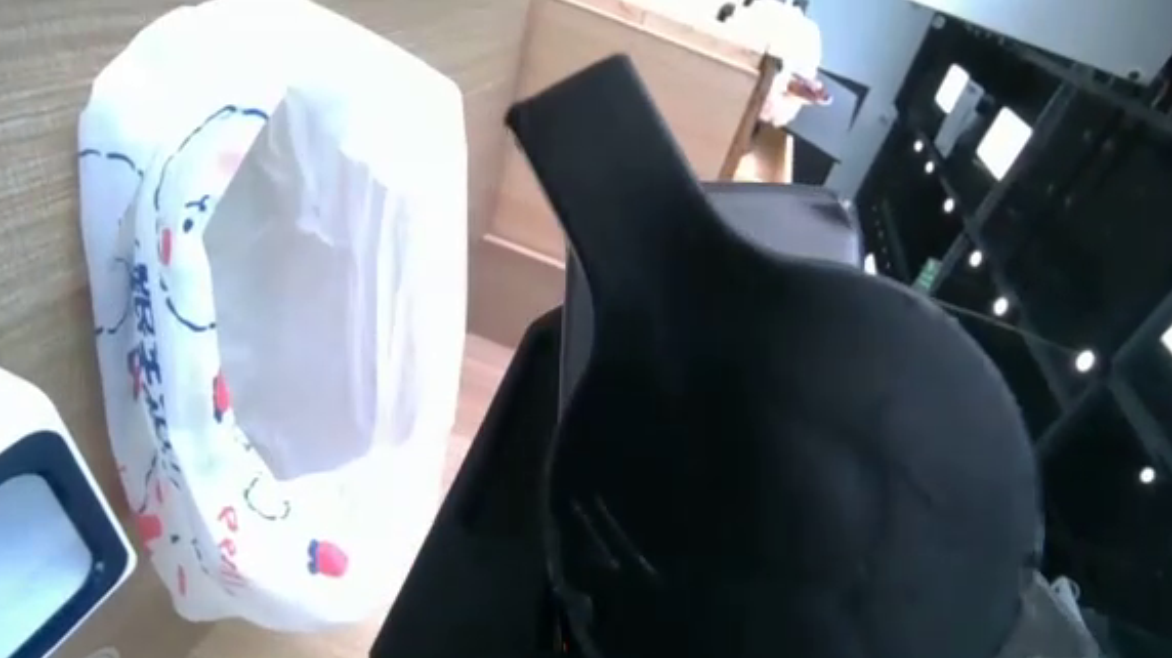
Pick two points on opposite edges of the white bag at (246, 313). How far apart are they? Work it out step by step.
Real span ≈ 19.2 cm
Endpoints: (95, 313), (464, 313)
Span in the image = 464 - 95 = 369 px
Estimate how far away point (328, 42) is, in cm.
28.3
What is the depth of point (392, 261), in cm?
40.9
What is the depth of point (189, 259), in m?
0.26
